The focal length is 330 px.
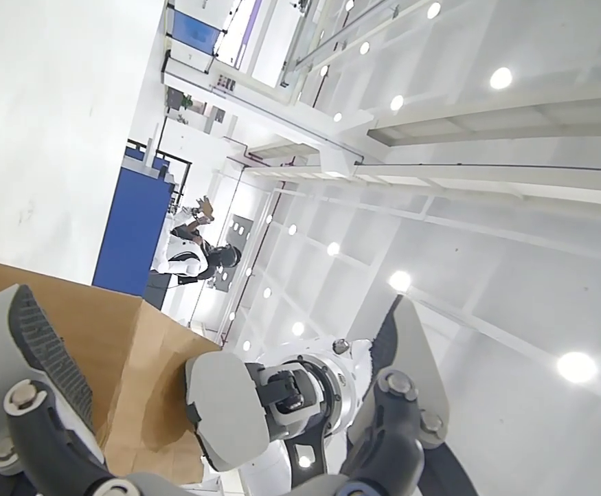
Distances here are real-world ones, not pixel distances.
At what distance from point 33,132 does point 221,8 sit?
5956 mm

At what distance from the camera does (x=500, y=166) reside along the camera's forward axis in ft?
19.633

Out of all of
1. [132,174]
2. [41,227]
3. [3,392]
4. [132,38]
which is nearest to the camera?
[3,392]

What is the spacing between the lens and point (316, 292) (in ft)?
29.425

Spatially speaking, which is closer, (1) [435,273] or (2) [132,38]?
(2) [132,38]

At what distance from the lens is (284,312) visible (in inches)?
358.75

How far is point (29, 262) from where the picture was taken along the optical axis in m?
0.206

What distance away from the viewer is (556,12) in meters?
5.284

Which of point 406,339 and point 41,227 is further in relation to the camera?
point 41,227

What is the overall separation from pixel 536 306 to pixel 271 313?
579.1 cm

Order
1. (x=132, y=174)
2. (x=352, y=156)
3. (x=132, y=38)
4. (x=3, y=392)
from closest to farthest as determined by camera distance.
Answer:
(x=3, y=392)
(x=132, y=38)
(x=132, y=174)
(x=352, y=156)

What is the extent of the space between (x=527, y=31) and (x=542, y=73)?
2.424 feet

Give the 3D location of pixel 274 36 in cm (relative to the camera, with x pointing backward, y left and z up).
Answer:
(-776.8, 59.2, 470.4)

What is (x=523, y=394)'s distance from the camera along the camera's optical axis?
6.438 m

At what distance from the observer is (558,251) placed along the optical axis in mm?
6619

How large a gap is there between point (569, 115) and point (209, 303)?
8514 mm

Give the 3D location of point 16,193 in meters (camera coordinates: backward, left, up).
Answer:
(-0.160, 0.158, 0.033)

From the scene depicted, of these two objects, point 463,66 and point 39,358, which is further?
point 463,66

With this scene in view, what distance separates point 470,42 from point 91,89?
7.637m

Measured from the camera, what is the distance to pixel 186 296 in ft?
30.654

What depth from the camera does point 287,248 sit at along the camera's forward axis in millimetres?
9636

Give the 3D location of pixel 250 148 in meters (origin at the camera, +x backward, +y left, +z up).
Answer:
(-9.166, 1.359, 2.705)

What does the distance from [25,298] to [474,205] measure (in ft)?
27.708
